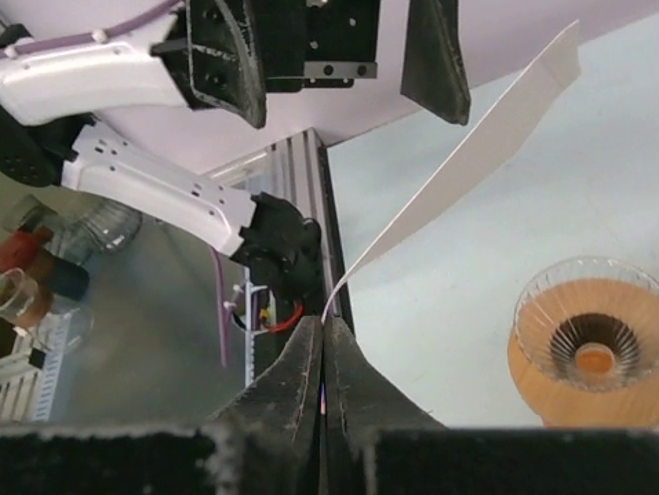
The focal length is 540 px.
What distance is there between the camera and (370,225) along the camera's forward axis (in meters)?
0.737

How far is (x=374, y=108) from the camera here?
0.890 m

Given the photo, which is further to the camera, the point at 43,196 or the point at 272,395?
the point at 43,196

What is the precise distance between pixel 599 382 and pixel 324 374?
34.2 centimetres

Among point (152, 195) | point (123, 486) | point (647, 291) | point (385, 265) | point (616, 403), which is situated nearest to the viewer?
point (123, 486)

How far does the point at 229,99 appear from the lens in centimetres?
25.6

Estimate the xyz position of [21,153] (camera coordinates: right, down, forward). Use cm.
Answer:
(-29.2, -8.9, 50.8)

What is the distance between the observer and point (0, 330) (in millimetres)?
974

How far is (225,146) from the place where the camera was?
0.932 meters

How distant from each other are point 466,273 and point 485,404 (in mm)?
159

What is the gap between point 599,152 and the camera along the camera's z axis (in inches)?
25.58

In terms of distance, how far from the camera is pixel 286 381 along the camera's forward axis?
9.5 centimetres

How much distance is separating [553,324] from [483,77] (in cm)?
57.3

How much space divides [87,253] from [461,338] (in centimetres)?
70.3

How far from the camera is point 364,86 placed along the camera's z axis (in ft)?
2.823

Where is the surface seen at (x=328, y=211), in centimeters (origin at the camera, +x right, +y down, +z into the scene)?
(-0.1, -5.2, 78.7)

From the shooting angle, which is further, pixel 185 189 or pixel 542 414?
pixel 185 189
